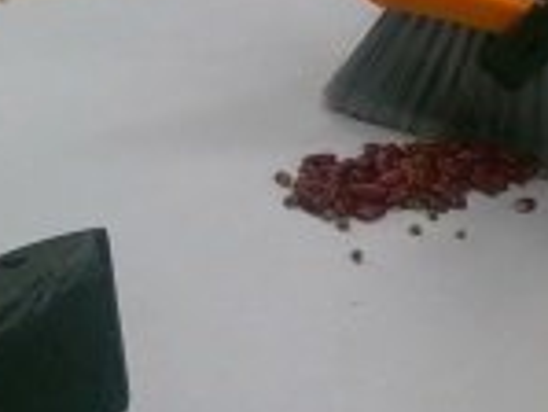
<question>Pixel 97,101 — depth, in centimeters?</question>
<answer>about 38.6 cm</answer>
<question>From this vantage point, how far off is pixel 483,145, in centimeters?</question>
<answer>about 38.3 cm</answer>
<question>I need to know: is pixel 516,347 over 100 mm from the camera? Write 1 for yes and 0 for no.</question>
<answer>1</answer>
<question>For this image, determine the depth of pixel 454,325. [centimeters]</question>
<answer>about 27.7 cm</answer>
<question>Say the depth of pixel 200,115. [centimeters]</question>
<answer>about 38.5 cm</answer>
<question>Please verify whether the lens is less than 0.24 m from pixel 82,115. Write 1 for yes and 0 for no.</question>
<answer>0</answer>
